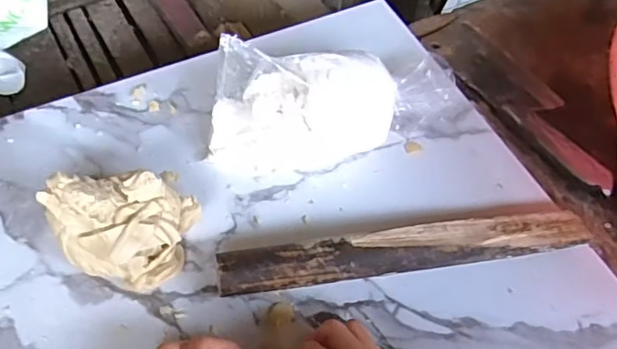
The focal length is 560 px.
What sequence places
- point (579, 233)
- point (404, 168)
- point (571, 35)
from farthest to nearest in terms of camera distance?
1. point (571, 35)
2. point (404, 168)
3. point (579, 233)

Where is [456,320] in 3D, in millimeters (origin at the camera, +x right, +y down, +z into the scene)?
(117, 115, 451)

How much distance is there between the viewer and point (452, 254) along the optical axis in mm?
450

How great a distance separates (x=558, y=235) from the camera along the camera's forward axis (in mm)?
473

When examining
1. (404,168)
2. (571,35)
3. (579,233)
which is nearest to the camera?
(579,233)

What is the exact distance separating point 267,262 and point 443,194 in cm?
18.0

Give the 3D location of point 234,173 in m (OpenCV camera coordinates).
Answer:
(-0.067, -0.001, 0.508)

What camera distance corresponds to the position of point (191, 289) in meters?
0.45

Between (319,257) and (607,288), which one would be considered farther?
(607,288)

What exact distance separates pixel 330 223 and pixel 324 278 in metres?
0.07

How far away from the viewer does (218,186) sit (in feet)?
1.65

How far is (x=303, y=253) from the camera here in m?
0.43

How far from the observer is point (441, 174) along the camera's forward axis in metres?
0.53

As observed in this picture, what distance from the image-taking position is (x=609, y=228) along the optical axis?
528 millimetres

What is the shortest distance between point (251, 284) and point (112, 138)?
0.21 m

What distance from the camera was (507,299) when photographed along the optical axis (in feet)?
1.53

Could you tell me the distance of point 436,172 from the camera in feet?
1.73

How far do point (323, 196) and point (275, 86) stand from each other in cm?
10.5

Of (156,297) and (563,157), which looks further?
(563,157)

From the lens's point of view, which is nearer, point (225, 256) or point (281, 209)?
point (225, 256)

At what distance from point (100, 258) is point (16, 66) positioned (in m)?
0.50

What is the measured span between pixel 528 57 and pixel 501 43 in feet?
0.11

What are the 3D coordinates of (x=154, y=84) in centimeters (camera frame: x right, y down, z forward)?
(-15.4, -8.9, 55.9)
